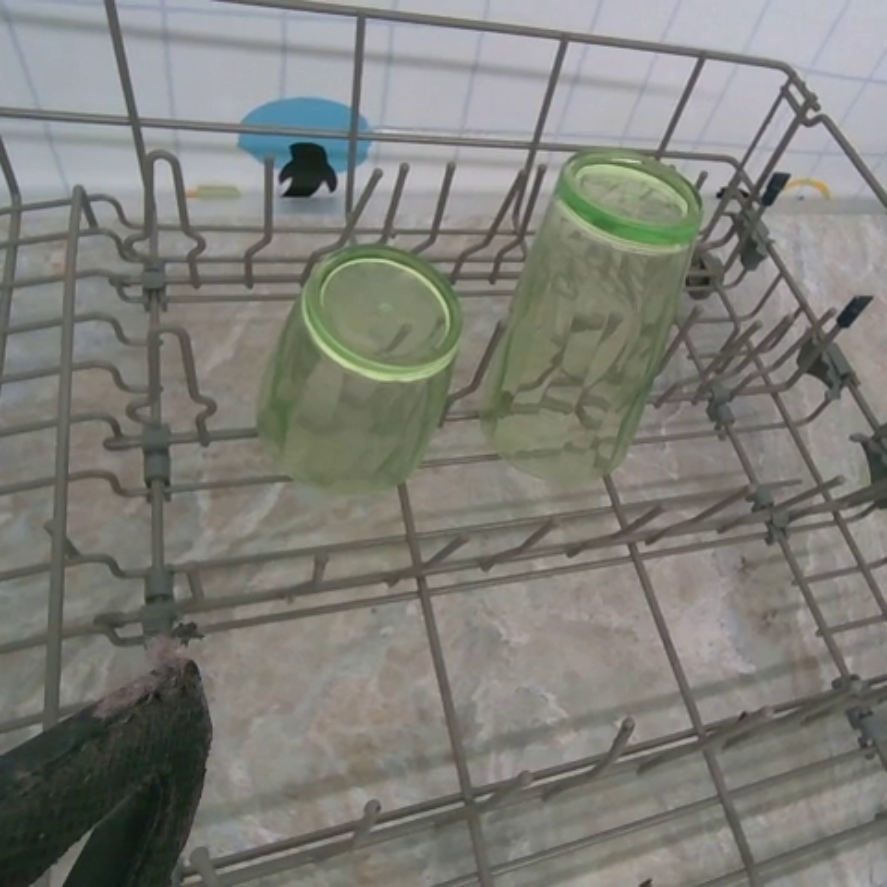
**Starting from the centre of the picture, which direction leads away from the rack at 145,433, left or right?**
Right

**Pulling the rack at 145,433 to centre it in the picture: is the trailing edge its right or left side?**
Left

